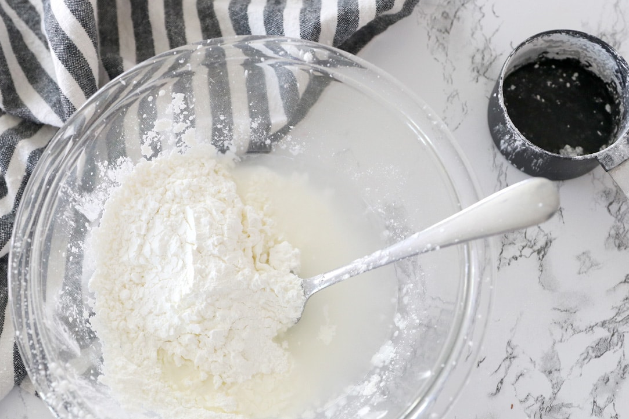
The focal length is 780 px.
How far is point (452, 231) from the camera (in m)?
0.34
